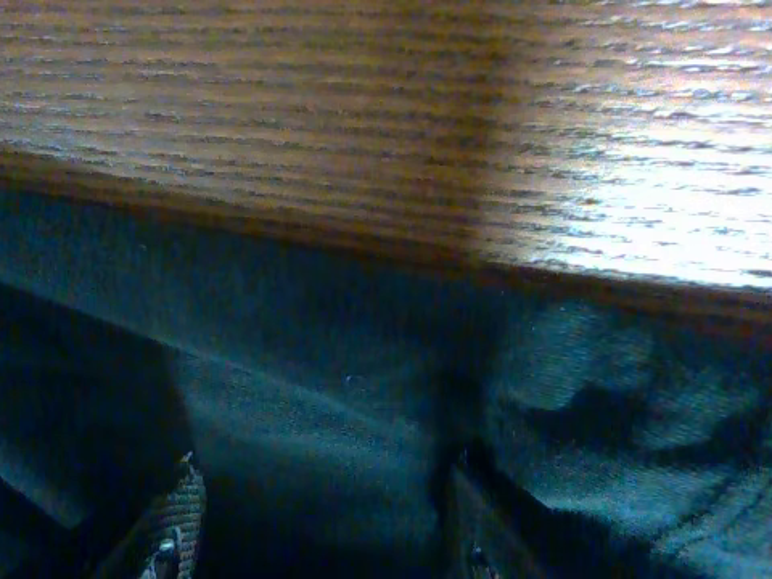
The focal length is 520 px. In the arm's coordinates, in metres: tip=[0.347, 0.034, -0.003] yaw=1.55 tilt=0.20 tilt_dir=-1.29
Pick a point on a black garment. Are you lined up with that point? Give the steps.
Black garment: pixel (111, 330)
Spot straight below the gripper: (325, 465)
Error right in the image ≈ -0.039 m
Error up in the image ≈ 0.025 m
Image right, in the arm's axes = (cos(yaw), sin(yaw)) = (cos(1.55), sin(1.55)) = (0.021, 1.000)
Image up, in the arm's axes = (-sin(yaw), cos(yaw)) = (-1.000, 0.021)
Move = error right · image right + error up · image up = -0.039 · (0.021, 1.000) + 0.025 · (-1.000, 0.021) = (-0.026, -0.038) m
Target = tip + move = (0.347, 0.034) + (-0.026, -0.038) = (0.321, -0.004) m
Distance to move = √((-0.026)² + (-0.038)²) = 0.046 m
Lined up (within 0.02 m)? 0.046 ≥ 0.02, so no
